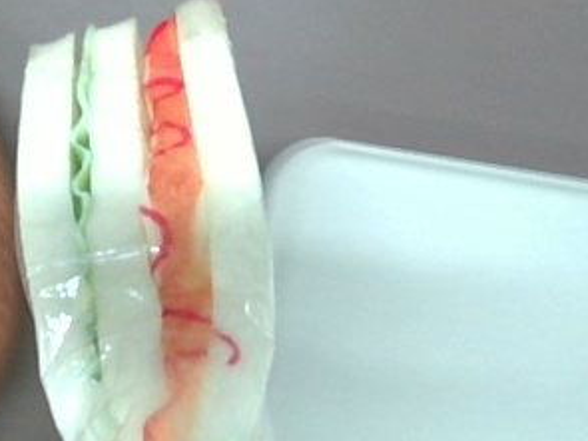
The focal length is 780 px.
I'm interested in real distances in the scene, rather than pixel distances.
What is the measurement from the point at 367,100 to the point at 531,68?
0.088 m

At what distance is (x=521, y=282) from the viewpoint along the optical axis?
1.423ft

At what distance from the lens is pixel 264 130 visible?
1.333ft

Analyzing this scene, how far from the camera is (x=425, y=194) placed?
1.376 feet

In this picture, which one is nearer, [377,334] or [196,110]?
[196,110]

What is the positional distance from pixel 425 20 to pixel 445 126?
56 mm

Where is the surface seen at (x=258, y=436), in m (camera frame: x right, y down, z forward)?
(-0.007, 0.043, 0.154)

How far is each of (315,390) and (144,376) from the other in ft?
0.953

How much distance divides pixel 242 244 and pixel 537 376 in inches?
13.05

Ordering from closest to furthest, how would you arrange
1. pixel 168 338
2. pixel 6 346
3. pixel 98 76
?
pixel 168 338 → pixel 98 76 → pixel 6 346

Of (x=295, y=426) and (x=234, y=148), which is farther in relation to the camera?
(x=295, y=426)

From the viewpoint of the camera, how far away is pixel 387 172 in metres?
0.415

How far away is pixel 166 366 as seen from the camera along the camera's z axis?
0.485ft

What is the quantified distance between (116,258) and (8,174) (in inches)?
8.40

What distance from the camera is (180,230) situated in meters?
0.155

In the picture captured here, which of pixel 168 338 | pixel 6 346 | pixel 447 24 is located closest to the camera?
pixel 168 338

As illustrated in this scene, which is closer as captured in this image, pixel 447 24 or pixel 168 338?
pixel 168 338

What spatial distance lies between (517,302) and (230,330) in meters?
0.315

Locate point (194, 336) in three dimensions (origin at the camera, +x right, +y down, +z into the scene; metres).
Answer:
(-0.020, 0.023, 0.150)

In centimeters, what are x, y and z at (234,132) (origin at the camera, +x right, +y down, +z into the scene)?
(-1.3, -1.9, 16.4)

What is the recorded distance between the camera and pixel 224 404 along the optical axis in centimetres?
14.6

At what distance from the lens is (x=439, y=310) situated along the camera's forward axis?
43.0 cm

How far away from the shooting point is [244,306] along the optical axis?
0.498 ft
